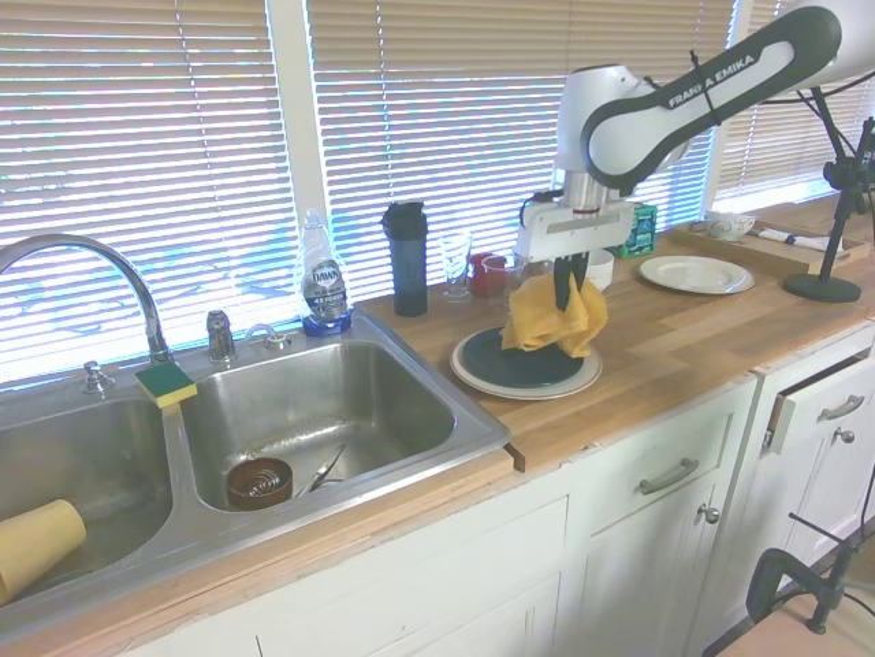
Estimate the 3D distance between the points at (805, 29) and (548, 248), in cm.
37.2
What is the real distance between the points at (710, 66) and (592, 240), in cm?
30.3
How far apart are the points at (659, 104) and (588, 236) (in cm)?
25.3
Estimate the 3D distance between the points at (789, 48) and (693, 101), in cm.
8.9
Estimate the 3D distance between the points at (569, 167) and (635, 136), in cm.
15.0
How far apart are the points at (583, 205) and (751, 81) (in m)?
0.26
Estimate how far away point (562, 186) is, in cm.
75.9
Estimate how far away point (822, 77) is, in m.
0.53
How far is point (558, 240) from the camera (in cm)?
78.7
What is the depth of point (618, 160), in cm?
61.4
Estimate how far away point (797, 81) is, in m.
0.53
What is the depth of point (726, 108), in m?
0.55
